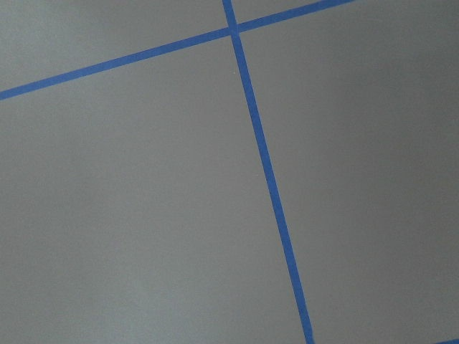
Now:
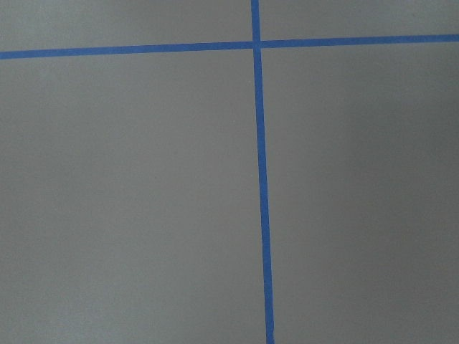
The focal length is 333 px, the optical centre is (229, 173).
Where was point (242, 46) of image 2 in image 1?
[219, 35]
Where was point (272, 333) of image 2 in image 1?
[311, 337]
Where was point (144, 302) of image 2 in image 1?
[172, 326]
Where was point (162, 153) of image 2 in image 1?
[157, 169]
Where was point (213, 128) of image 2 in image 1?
[205, 132]
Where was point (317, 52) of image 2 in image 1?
[302, 22]
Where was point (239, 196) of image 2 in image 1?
[248, 199]
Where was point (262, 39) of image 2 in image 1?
[237, 22]
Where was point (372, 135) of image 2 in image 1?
[383, 103]
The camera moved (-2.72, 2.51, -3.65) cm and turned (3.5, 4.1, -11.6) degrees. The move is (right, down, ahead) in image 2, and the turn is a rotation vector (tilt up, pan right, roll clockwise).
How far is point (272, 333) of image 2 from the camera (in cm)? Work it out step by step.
Match in image 1: (311, 337)
Lens distortion: small
Without the rotation = (311, 337) rotated by (-3.5, -4.1, 11.6) degrees = (251, 372)
Shift in y = 372 - 333 = 39 px
Pixels from centre = 372 - 173 = 199 px
Depth = (focal length * move down - pixels from centre * move ahead) / shift = (333 * 2.51 - 199 * (-3.65)) / 39 = (835.83 - (-726.35)) / 39 = 1562.18 / 39 = 40.1 cm
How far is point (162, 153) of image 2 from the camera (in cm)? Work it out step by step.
Match in image 1: (157, 169)
Lens distortion: small
Without the rotation = (157, 169) rotated by (-3.5, -4.1, 11.6) degrees = (132, 172)
Shift in x = 132 - 162 = -30 px
Pixels from centre = 132 - 229 = -97 px
Depth = (focal length * move right - pixels from centre * move ahead) / shift = (333 * (-2.72) - (-97) * (-3.65)) / (-30) = (-905.76 - 354.05) / (-30) = -1259.81 / (-30) = 42.0 cm
